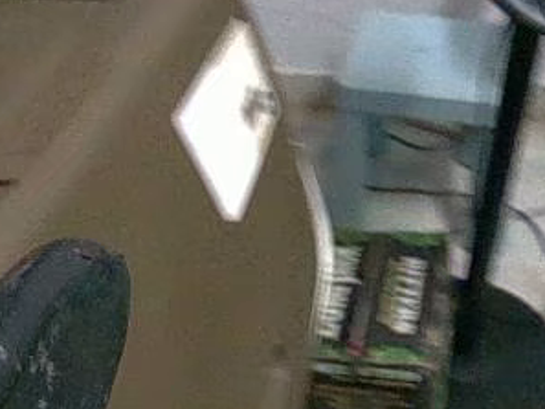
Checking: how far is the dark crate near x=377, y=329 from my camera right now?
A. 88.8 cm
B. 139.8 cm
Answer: A. 88.8 cm
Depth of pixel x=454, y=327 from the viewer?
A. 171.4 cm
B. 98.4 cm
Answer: B. 98.4 cm
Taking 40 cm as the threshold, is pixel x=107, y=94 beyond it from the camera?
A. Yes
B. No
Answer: B. No
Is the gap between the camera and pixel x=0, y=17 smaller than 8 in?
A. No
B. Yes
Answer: A. No
